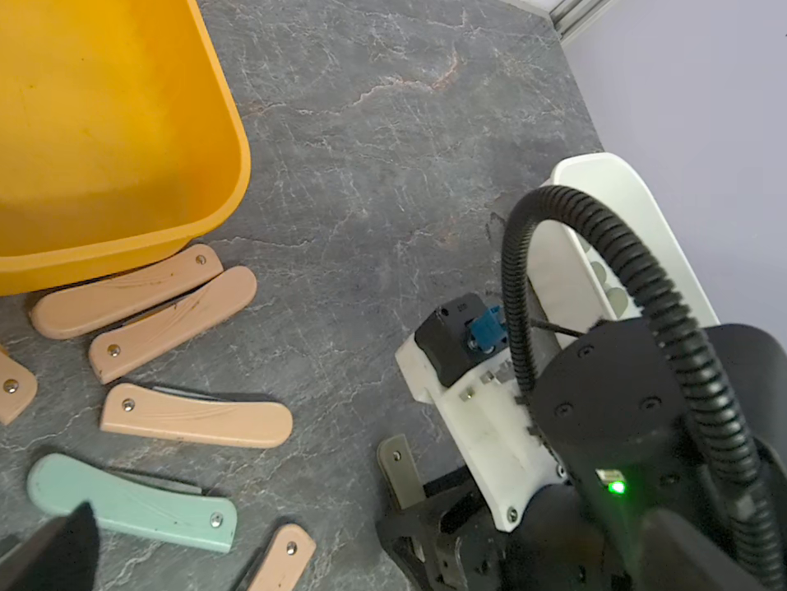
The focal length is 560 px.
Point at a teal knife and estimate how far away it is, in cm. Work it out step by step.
Location: (169, 516)
Opposite edges: (27, 478), (235, 529)
Apparent span = sqrt((235 - 27)^2 + (529 - 478)^2) = 214 px
Physical span: about 9.7 cm
Distance = focal length * physical span / apparent span = 560 * 9.7 / 214 = 25.4 cm
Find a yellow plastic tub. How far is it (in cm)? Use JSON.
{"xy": [43, 139], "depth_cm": 30.9}
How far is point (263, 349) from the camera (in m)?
0.33
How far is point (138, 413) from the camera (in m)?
0.27
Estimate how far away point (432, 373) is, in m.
0.25
